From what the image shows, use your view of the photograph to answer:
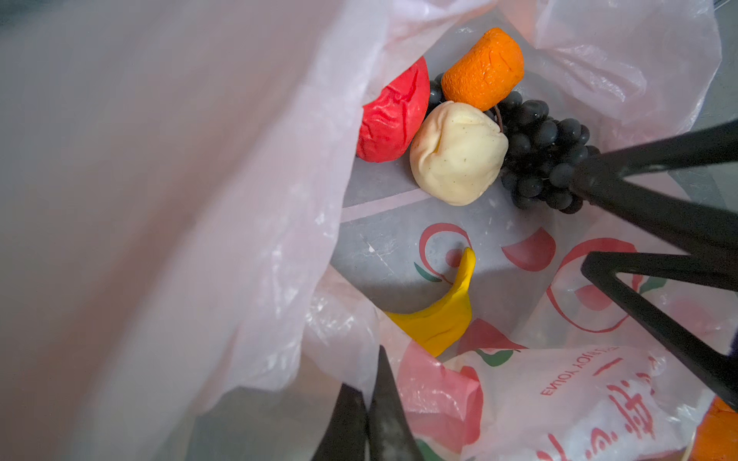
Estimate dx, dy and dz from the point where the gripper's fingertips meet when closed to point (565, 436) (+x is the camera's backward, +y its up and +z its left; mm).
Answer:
(-10, -30, -80)

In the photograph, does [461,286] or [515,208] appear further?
[515,208]

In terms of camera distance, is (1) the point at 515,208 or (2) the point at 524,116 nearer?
(2) the point at 524,116

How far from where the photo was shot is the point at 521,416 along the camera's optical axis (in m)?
0.11

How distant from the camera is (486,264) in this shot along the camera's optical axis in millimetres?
209

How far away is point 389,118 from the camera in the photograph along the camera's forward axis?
0.499 feet

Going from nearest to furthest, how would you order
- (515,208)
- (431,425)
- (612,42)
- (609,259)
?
(431,425) < (609,259) < (612,42) < (515,208)

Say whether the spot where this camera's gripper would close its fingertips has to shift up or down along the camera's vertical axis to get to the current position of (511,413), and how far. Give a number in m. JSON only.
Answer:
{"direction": "down", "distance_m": 0.026}

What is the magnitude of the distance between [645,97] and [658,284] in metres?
0.13

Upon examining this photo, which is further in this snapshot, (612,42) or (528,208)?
(528,208)

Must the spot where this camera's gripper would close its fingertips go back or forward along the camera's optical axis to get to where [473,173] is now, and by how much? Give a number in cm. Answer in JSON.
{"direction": "forward", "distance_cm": 6.7}

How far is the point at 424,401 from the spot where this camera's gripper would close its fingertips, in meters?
0.03

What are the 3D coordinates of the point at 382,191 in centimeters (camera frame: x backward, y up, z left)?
(-19.4, 2.1, -1.1)

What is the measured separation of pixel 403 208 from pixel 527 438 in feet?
0.44

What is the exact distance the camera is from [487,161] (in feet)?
0.52

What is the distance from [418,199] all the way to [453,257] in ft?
0.16

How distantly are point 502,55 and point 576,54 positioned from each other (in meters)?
0.06

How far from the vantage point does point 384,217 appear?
0.617ft

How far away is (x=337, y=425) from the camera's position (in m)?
0.07

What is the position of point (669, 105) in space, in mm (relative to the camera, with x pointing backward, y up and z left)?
(-183, 77, -215)

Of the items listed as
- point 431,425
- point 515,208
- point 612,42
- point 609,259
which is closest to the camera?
point 431,425

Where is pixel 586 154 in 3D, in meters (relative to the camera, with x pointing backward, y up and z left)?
(-0.198, 0.048, -0.168)

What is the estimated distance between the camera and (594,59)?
0.18 metres

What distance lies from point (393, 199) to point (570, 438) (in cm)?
14.8

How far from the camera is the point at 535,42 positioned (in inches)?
6.80

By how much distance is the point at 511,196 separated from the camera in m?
0.24

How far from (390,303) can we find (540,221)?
17.3cm
